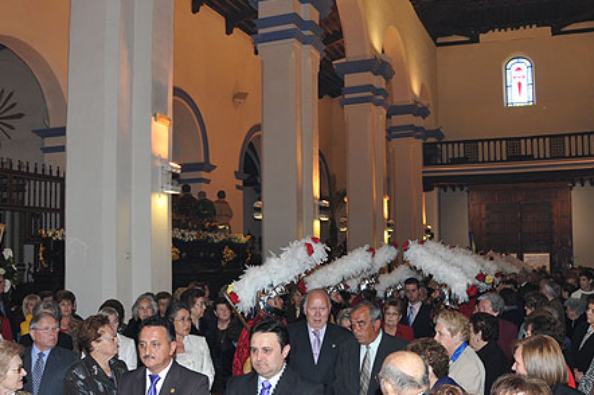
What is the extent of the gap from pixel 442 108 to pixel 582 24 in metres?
6.22

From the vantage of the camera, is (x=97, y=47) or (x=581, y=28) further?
(x=581, y=28)

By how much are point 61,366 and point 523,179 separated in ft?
74.6

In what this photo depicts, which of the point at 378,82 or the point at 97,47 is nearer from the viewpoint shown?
the point at 97,47

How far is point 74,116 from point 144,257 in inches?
70.4

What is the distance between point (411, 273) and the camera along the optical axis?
9.89m

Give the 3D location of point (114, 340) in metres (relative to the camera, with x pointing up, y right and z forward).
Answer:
(-0.93, -1.18, 4.73)

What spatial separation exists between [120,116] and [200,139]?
41.3ft

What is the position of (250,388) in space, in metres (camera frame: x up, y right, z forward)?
(-1.07, -0.26, 4.03)

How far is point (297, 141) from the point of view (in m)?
12.9

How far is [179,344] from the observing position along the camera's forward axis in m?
5.61

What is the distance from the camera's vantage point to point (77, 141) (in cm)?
827

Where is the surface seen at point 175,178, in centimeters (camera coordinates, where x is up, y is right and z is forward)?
(25, -160, 963)

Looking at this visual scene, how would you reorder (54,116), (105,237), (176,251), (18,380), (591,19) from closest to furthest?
1. (18,380)
2. (105,237)
3. (176,251)
4. (54,116)
5. (591,19)

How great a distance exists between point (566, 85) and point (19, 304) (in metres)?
23.9

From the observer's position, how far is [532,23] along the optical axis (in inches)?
1116

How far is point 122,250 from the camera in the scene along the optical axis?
8.19 m

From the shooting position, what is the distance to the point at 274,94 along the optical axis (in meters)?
13.0

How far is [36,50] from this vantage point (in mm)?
15271

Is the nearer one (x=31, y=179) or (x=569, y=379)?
(x=569, y=379)

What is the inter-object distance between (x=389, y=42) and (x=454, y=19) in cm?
718

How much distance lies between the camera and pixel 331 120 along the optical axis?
102 ft

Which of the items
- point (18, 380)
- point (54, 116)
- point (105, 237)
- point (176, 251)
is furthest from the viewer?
point (54, 116)
